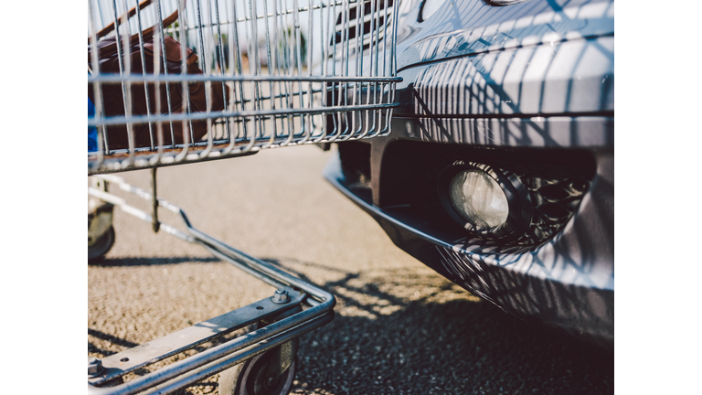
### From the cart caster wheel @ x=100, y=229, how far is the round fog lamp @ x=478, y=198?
roughly 785 millimeters

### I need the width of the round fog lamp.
roughly 87 millimeters

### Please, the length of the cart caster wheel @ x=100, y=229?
roughly 122 millimeters

